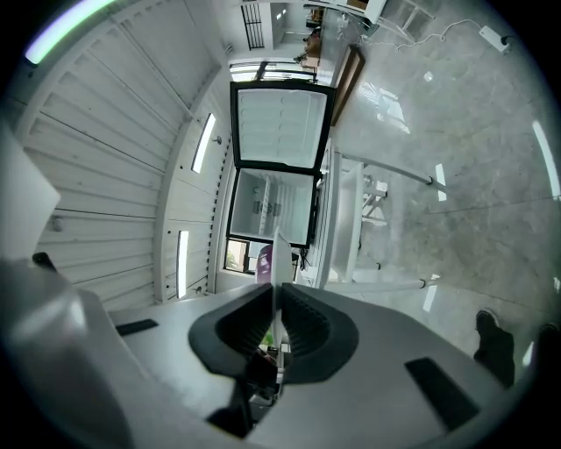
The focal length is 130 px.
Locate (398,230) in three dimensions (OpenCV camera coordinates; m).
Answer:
(1.010, 0.072, 0.908)

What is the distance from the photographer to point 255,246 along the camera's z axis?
318.0cm

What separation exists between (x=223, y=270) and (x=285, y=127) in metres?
3.95

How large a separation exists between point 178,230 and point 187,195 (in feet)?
2.35

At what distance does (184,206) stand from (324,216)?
271.2 cm

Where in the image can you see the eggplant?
[264, 260]

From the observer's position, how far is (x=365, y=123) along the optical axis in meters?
1.45

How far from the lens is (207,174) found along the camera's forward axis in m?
2.88

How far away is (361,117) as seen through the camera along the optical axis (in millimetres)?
1531

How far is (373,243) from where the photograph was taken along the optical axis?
1.22 meters

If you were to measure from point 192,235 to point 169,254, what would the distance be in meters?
0.74

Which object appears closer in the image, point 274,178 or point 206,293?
point 274,178

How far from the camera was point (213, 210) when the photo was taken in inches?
136.42

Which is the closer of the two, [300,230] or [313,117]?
[313,117]

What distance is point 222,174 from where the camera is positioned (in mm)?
3560

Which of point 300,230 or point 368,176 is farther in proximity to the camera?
point 368,176

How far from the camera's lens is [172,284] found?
6.602ft

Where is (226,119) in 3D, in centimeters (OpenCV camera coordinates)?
(-150.6, -288.8, 305.3)
